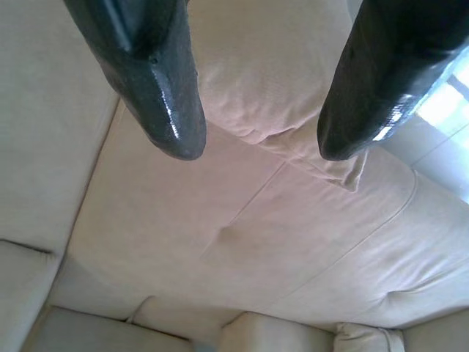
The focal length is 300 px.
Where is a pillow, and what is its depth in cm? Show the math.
Location: (354, 337)
Opposite edges: (335, 337), (402, 337)
Size in pixels = 402 - 335 = 67 px
Actual size ~ 20.3 cm
Distance from the camera = focal length * actual size / size in pixels = 300 * 20.3 / 67 = 90.9 cm
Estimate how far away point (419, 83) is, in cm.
6.0
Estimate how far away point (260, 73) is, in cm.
29.8
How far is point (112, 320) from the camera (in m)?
0.935
